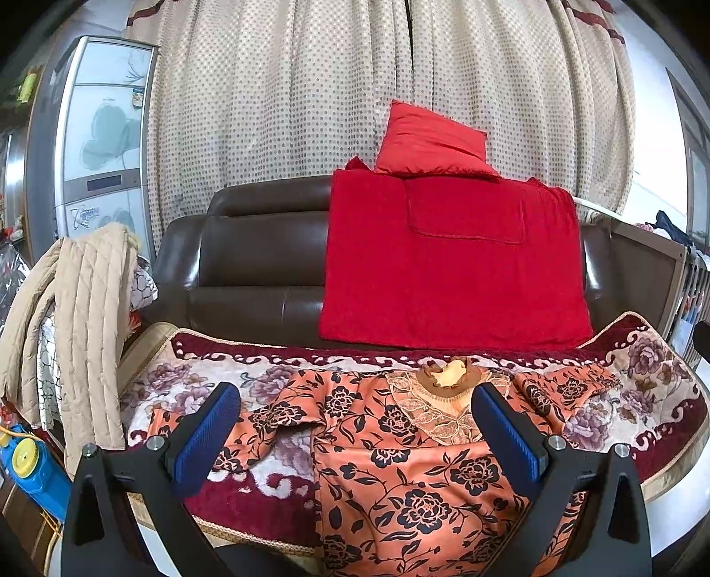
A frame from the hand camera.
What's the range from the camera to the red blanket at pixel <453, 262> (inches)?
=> 22.9 inches
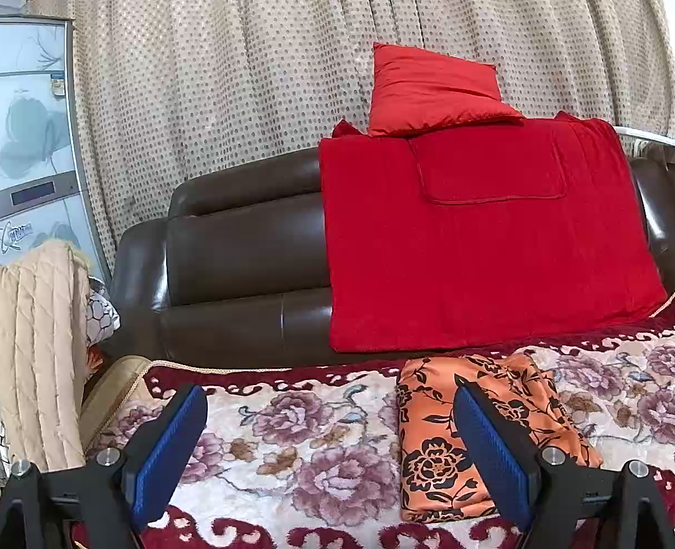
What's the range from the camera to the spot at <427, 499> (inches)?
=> 9.4 inches
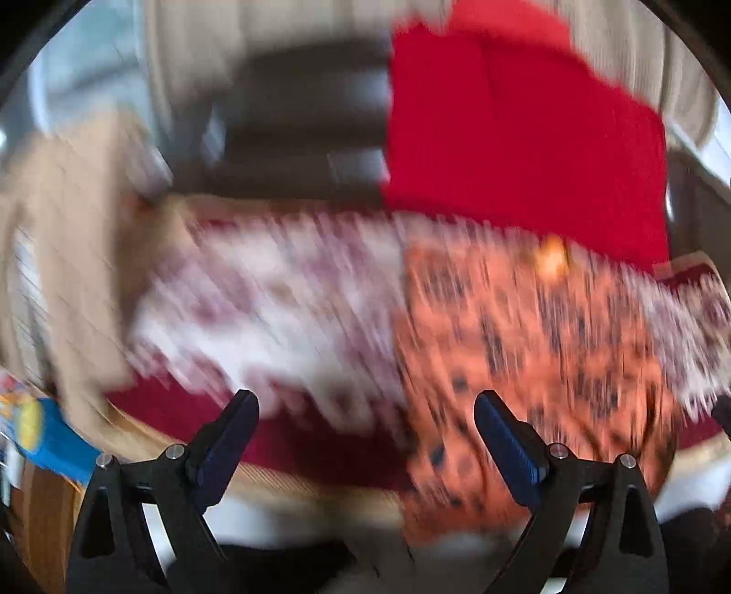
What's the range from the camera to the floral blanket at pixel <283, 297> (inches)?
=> 11.5 inches
